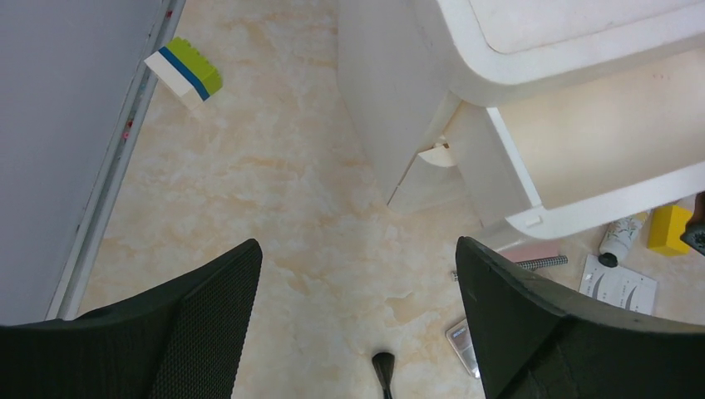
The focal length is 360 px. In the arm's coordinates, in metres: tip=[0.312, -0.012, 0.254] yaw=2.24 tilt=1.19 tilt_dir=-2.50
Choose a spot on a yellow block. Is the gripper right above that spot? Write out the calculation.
Yellow block: at (669, 219)
Spot straight below the gripper: (343, 289)
Gap right in the picture ~ 0.358 m
Gap up in the picture ~ 0.075 m
Picture right, in the arm's axes = (cos(yaw), sin(yaw)) = (cos(2.24), sin(2.24)) = (-0.620, 0.784)
Picture up, in the arm's axes = (-sin(yaw), cos(yaw)) = (-0.784, -0.620)
Move = gap right * picture right + gap up * picture up = 0.358 * (-0.620, 0.784) + 0.075 * (-0.784, -0.620) = (-0.281, 0.234) m
Goal = tip + move = (0.312, -0.012) + (-0.281, 0.234) = (0.031, 0.222) m
Distance to move = sqrt((-0.281)**2 + 0.234**2) = 0.366 m
Lined up (within 0.02 m)? 0.366 >= 0.02, so no
